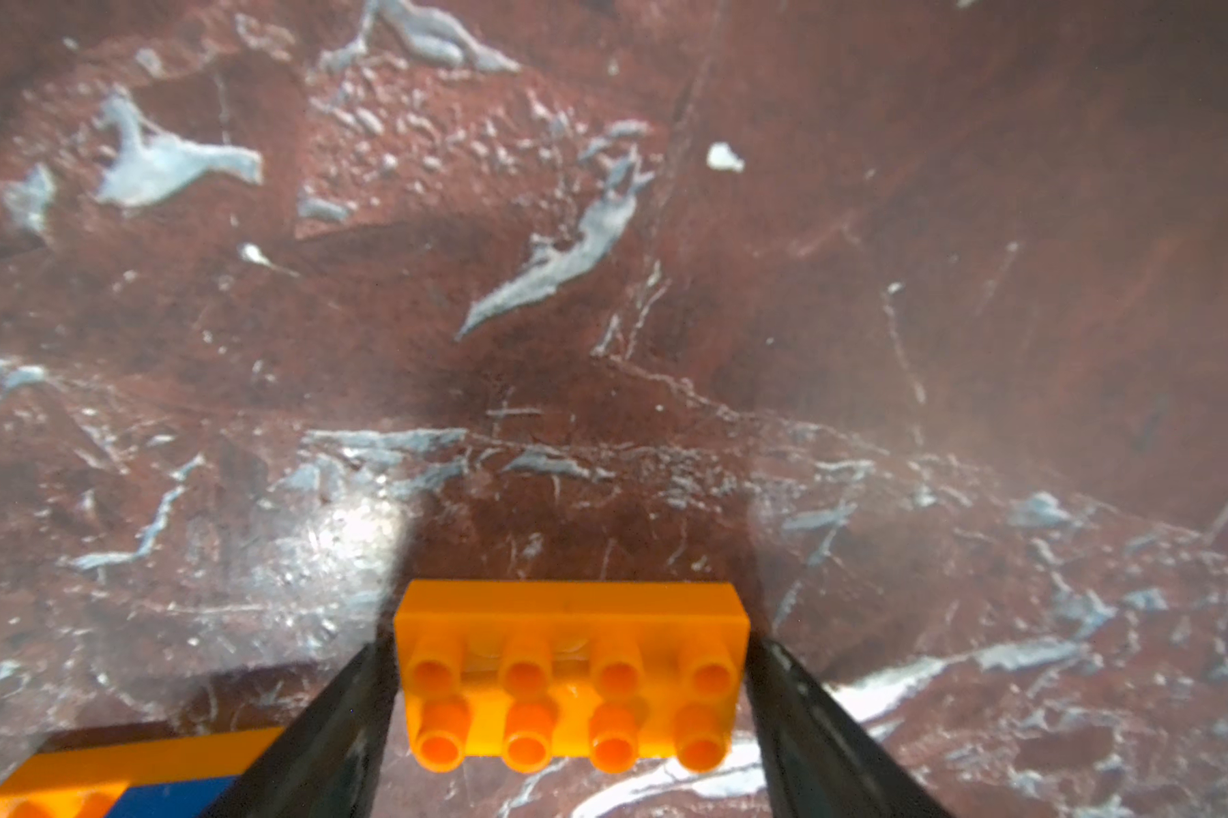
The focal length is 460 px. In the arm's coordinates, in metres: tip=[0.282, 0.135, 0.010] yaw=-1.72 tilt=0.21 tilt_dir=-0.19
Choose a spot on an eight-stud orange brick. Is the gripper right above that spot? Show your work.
Eight-stud orange brick: pixel (572, 679)
Going straight down, the gripper lands at: (570, 664)
Error right in the picture ≈ 0.000 m
Error up in the picture ≈ 0.007 m, after correcting for the viewing angle (in raw pixels, the point is below the landing spot)
Picture right, in the arm's axes = (cos(yaw), sin(yaw)) = (cos(-1.72), sin(-1.72)) = (-0.149, -0.989)
Picture up, in the arm's axes = (-sin(yaw), cos(yaw)) = (0.989, -0.149)
Move = error right × picture right + error up × picture up = 0.000 × (-0.149, -0.989) + 0.007 × (0.989, -0.149) = (0.007, -0.001) m
Goal = tip + move = (0.282, 0.135) + (0.007, -0.001) = (0.289, 0.134) m
Distance to move = √(0.007² + (-0.001)²) = 0.007 m
Lined up (within 0.02 m)? 0.007 < 0.02, so yes
